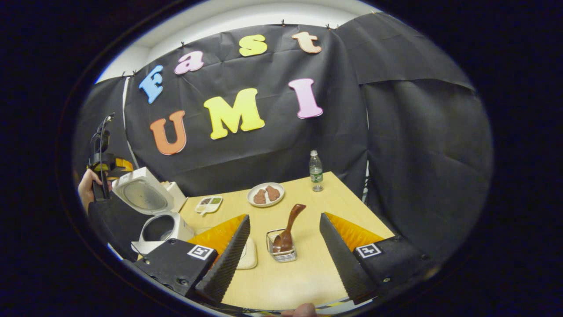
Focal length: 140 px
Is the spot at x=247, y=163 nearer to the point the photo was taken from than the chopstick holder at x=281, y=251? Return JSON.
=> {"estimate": false}
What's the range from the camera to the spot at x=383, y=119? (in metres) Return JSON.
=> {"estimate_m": 0.732}
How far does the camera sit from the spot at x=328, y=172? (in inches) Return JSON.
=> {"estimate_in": 33.1}
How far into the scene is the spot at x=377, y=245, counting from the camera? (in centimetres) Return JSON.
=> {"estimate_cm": 6.1}
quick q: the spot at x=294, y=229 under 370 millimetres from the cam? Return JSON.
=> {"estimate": false}
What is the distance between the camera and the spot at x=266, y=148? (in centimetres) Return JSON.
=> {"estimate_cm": 89.1}
